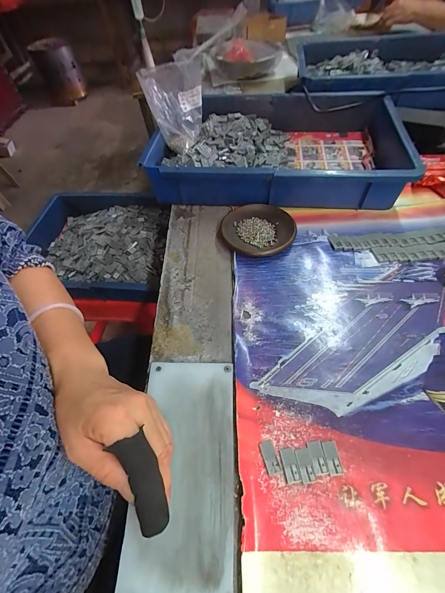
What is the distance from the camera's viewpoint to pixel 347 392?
30.7cm

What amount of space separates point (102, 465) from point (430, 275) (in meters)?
0.442

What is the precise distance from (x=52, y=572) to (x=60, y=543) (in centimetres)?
2.5

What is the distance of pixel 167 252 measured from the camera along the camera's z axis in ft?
1.479

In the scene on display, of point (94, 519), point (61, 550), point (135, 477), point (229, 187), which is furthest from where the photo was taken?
point (229, 187)

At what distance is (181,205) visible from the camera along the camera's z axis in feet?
1.672

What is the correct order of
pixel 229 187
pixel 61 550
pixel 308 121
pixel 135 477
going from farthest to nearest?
pixel 308 121
pixel 229 187
pixel 61 550
pixel 135 477

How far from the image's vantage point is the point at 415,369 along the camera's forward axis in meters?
0.316

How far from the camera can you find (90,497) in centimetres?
29.0

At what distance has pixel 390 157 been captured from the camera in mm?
544

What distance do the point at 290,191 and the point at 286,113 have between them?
0.896 ft

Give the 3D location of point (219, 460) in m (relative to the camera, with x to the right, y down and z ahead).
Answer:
(-0.003, 0.154, 0.268)

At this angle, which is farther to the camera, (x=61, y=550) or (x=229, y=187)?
(x=229, y=187)

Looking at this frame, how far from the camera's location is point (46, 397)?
0.756 ft

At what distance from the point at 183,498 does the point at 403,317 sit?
1.053 ft

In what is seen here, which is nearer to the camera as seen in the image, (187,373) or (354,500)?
(354,500)

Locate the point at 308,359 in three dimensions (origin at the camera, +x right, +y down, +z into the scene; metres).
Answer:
(0.100, 0.073, 0.331)

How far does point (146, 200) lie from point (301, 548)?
721 millimetres

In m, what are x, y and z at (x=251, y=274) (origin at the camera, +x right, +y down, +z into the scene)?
(0.042, -0.032, 0.409)

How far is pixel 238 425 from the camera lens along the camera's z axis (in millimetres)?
289

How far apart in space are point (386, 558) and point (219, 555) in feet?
0.442

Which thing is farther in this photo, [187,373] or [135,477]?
[187,373]

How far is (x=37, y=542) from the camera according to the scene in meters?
0.226
